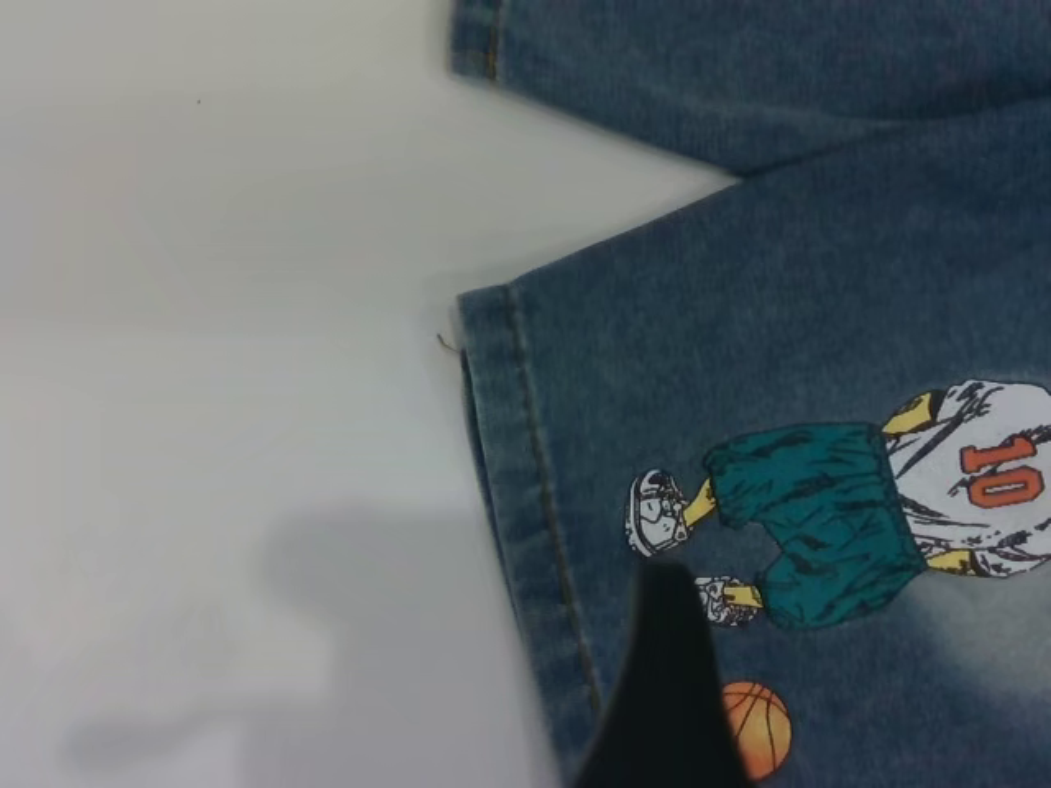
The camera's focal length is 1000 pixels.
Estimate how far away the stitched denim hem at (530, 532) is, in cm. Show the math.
True span ≈ 1.7 cm
Endpoints: (496, 539), (556, 527)
Span in pixels = √((556 - 496)² + (539 - 527)²) = 61 px
Depth = focal length · true span / span in pixels = 1000 · 1.7 / 61 = 27.9 cm
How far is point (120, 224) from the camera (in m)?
0.299
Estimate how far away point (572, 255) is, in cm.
30.3
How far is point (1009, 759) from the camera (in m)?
0.285
